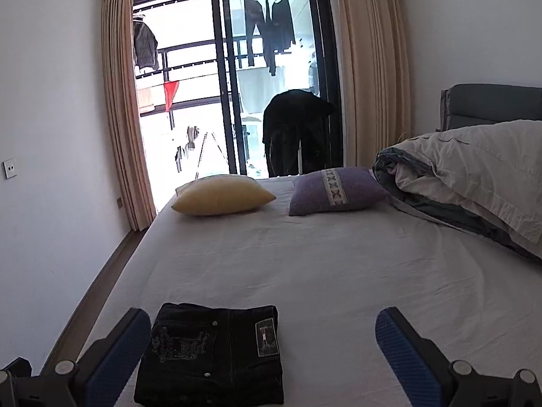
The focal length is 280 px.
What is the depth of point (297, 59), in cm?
284.5
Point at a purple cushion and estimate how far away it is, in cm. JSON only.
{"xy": [336, 190], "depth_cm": 109.9}
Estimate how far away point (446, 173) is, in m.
0.844
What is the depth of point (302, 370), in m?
0.441
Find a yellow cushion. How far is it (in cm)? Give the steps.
Pixel: (224, 194)
Endpoints: (172, 200), (267, 189)
Size in pixels = √((267 − 172)² + (200 − 189)²) = 96 px
Physical size ≈ 40.0 cm
Depth = focal length × physical size ÷ size in pixels = 280 × 40.0 ÷ 96 = 116.7 cm
